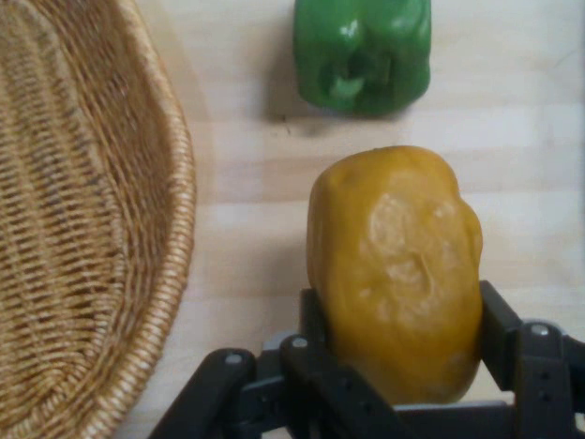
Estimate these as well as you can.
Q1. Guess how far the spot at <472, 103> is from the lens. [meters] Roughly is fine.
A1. The spot at <472, 103> has a depth from the camera of 0.30m.

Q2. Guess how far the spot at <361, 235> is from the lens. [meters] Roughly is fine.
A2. The spot at <361, 235> has a depth from the camera of 0.16m.

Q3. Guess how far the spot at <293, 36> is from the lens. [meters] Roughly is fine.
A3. The spot at <293, 36> has a depth from the camera of 0.26m.

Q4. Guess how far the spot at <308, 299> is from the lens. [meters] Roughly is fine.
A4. The spot at <308, 299> has a depth from the camera of 0.17m.

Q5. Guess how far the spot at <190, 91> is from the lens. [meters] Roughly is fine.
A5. The spot at <190, 91> has a depth from the camera of 0.31m.

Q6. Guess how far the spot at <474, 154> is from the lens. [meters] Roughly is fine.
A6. The spot at <474, 154> has a depth from the camera of 0.29m.

